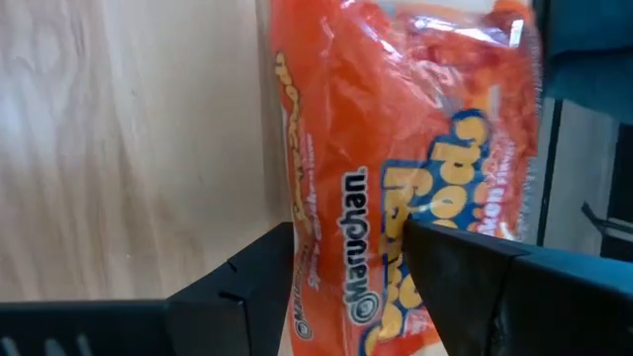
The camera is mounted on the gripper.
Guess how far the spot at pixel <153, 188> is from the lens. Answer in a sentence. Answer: From where the picture was taken, the spot at pixel <153, 188> is about 0.10 meters away.
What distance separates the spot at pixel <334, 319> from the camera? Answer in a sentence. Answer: The distance between the lens and the spot at pixel <334, 319> is 0.10 meters.
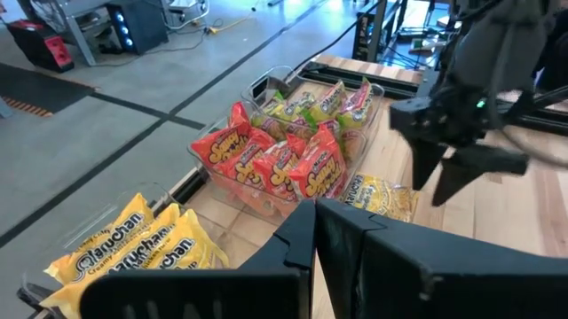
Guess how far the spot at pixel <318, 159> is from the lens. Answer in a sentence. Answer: From where the picture was taken, the spot at pixel <318, 159> is about 0.43 meters away.
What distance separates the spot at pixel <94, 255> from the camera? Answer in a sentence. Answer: The distance between the lens and the spot at pixel <94, 255> is 0.33 meters.
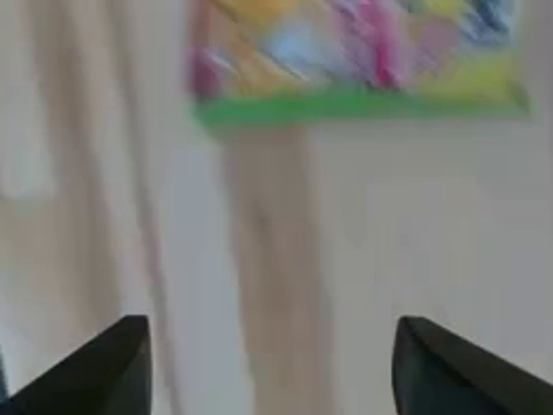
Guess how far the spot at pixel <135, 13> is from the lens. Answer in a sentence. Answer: From where the picture was taken, the spot at pixel <135, 13> is about 0.30 meters away.
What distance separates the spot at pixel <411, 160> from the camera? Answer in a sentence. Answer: The distance between the lens and the spot at pixel <411, 160> is 0.27 meters.
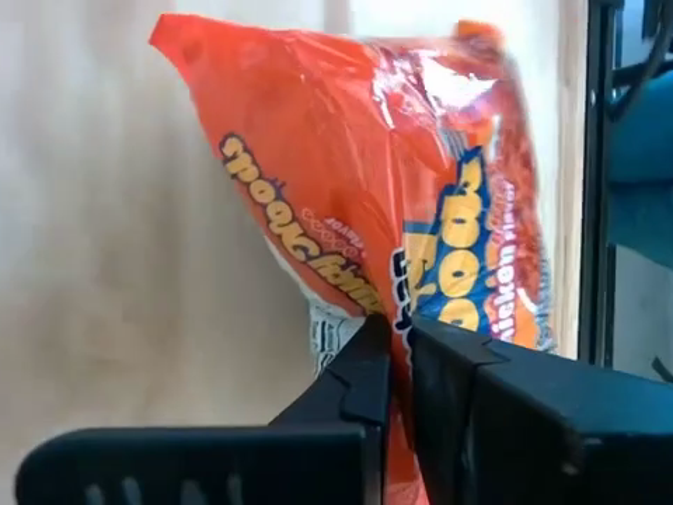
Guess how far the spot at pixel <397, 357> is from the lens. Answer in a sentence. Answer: From where the picture was taken, the spot at pixel <397, 357> is about 0.09 meters away.
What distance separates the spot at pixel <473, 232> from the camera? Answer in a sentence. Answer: The distance between the lens and the spot at pixel <473, 232> is 0.11 meters.
